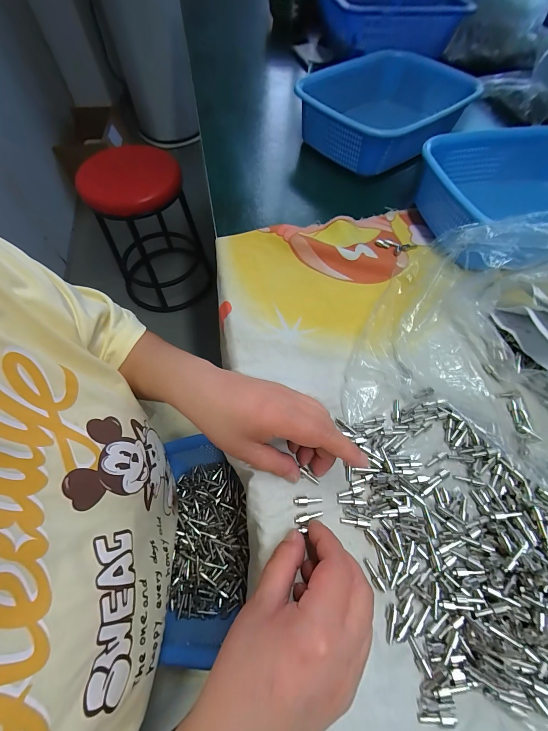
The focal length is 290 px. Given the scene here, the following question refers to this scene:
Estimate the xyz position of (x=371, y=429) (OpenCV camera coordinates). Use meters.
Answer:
(0.089, 0.059, 0.271)

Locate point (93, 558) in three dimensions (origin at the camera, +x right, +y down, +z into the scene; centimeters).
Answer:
(-11.5, 12.4, 18.9)

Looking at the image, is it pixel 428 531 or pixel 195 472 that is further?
pixel 195 472

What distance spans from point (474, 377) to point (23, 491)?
36.9cm

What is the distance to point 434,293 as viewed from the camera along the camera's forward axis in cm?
31.7

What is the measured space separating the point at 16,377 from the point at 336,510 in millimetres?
246

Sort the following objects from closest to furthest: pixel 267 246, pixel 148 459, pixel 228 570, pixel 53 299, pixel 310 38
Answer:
1. pixel 53 299
2. pixel 148 459
3. pixel 228 570
4. pixel 267 246
5. pixel 310 38

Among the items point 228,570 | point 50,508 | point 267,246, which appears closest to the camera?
point 50,508

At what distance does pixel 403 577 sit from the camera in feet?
0.72

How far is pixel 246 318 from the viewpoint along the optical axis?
1.094 ft

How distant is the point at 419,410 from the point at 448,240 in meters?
0.18

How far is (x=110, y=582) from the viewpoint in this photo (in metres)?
0.19

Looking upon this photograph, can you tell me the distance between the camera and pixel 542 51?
491 millimetres

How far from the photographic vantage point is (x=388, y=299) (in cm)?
33.3

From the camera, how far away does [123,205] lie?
2.959 feet

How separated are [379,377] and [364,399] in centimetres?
2.9

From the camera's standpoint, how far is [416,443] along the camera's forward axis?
0.881 feet

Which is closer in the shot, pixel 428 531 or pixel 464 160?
pixel 428 531

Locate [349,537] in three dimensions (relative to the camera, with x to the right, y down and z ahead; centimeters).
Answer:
(6.0, 13.6, 23.2)

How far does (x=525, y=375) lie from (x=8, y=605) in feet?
1.39

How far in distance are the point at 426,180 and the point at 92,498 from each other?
50.2 centimetres

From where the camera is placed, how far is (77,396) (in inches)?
8.42

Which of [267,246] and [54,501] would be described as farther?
[267,246]
